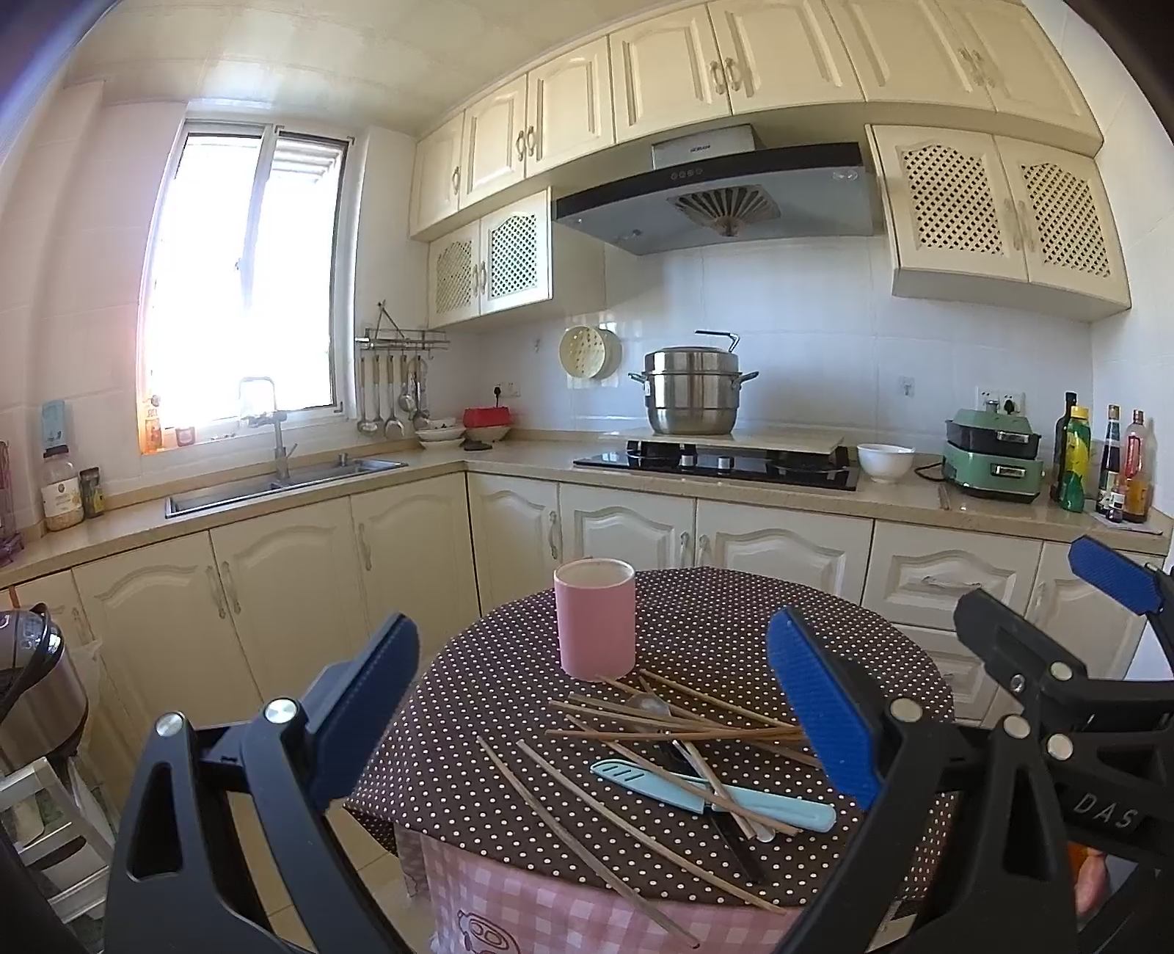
If a marble started at the white bowl @ 886,463 and rolled straight toward the right edge of the photo, would it cross the photo's centre line? -> no
Is the horizontal gap from the white bowl @ 886,463 to the left edge bigger than half the image width? -> yes
